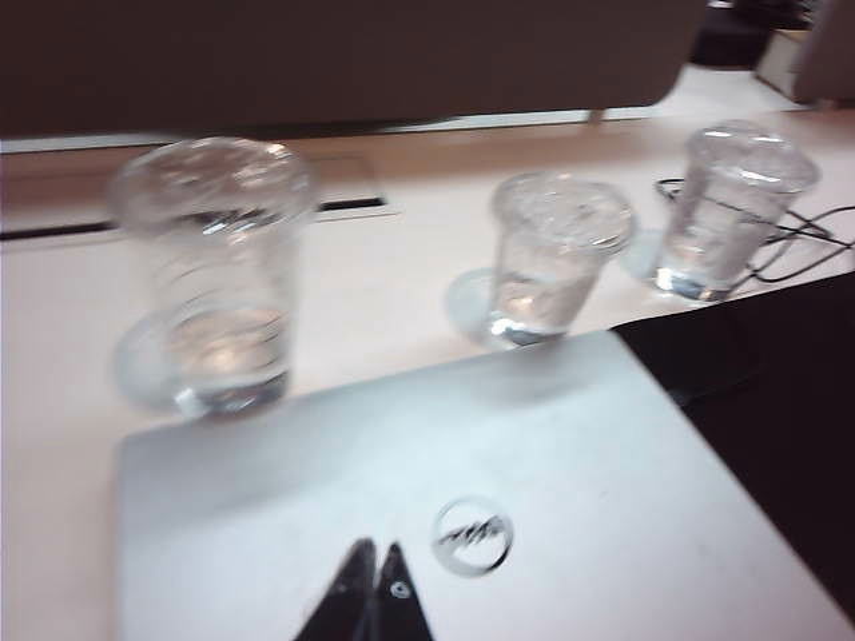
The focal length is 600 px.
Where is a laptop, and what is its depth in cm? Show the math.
Pixel: (533, 468)
Opposite edges: (118, 486), (740, 486)
Apparent span = 740 - 118 = 622 px
Physical span ≈ 34.0 cm
Distance from the camera = focal length · physical span / apparent span = 600 · 34.0 / 622 = 32.8 cm
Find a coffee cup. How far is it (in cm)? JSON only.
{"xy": [555, 255], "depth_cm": 37.2}
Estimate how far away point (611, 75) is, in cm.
71.4
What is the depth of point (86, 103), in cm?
53.8
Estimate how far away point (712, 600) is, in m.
0.30
